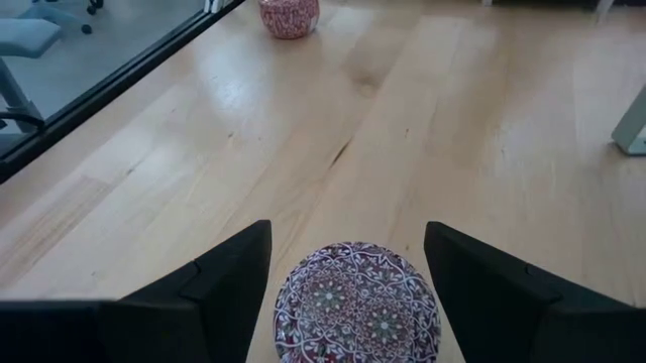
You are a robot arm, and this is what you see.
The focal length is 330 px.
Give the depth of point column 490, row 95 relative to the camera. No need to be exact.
253 mm
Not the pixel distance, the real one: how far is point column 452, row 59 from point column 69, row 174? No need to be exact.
325 mm
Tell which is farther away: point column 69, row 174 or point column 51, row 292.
point column 69, row 174
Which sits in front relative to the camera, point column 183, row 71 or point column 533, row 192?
point column 533, row 192
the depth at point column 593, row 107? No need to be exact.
233 mm
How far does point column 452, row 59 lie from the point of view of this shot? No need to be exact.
289 mm
